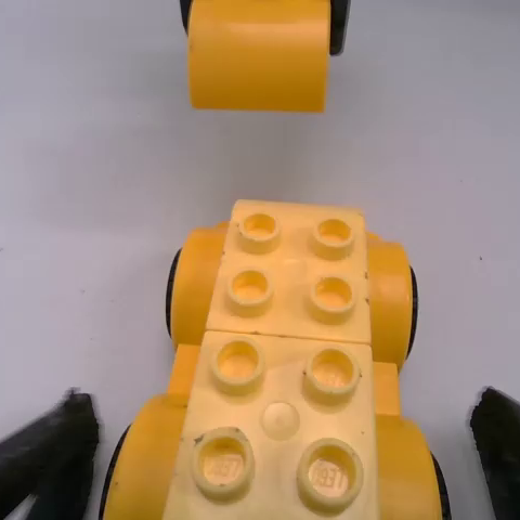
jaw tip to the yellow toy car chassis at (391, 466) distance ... 29 millimeters
